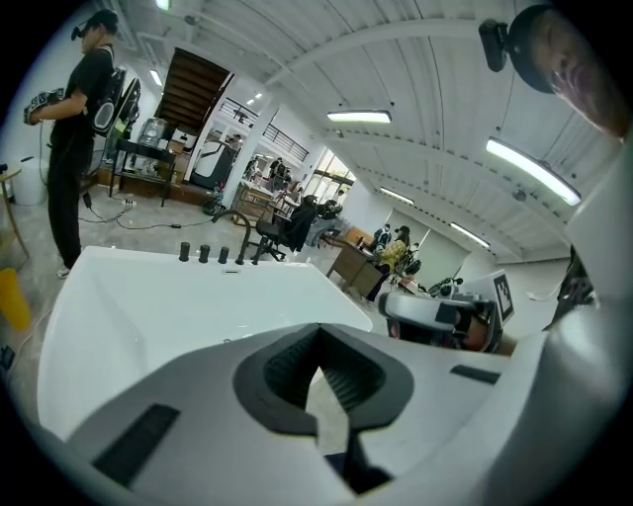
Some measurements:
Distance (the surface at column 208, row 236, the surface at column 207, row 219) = 1.7 feet.
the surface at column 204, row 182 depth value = 7.3 feet.
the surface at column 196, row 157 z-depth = 6.2 feet.
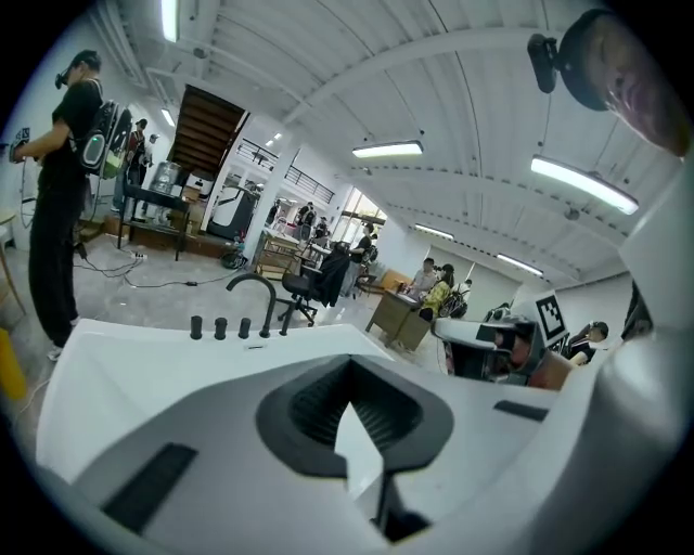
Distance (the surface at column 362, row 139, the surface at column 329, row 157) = 2.5 feet.
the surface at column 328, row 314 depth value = 7.4 feet.
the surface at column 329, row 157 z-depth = 8.5 feet.
